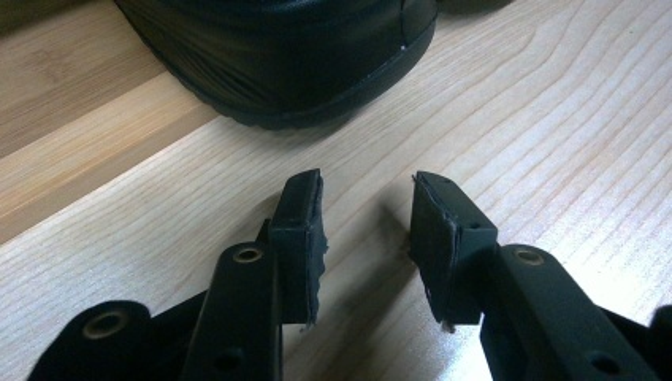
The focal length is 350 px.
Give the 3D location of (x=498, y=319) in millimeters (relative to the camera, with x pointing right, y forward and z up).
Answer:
(30, 64, -24)

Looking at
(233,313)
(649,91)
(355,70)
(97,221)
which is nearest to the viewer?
(233,313)

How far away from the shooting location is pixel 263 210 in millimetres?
113

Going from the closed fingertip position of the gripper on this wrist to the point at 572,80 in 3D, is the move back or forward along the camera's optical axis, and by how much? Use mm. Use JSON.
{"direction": "forward", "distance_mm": 22}

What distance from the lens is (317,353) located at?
0.319ft

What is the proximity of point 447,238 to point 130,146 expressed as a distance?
102 mm

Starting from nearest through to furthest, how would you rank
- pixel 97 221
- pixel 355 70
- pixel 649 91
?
pixel 355 70 < pixel 97 221 < pixel 649 91

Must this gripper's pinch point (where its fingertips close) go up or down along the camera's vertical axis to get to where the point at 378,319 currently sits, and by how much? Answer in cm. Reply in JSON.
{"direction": "down", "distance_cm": 3.0}

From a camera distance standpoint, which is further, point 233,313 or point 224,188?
point 224,188

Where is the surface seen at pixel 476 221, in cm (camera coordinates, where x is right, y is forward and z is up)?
(2.9, 7.1, -0.6)

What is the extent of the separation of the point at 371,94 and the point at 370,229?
42 millimetres

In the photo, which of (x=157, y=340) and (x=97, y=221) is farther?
(x=97, y=221)

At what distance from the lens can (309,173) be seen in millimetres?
93

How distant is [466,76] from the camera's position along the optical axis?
0.135 meters

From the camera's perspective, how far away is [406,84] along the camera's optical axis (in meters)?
0.133

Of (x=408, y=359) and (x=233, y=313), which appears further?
(x=408, y=359)

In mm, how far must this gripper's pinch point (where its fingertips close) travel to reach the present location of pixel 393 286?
25

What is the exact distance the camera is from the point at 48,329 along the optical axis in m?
0.099

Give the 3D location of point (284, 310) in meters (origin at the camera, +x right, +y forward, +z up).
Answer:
(-0.011, 0.075, -0.026)

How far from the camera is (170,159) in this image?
4.72 inches

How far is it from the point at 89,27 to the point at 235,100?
0.086 meters

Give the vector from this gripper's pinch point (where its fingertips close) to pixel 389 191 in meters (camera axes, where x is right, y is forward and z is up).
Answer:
(0.008, 0.003, 0.007)

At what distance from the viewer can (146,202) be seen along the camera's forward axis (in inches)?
4.48

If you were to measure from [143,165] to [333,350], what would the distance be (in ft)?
0.288

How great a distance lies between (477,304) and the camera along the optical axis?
2.95 inches

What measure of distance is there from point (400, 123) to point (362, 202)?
3.5 cm

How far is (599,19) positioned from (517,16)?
0.117 feet
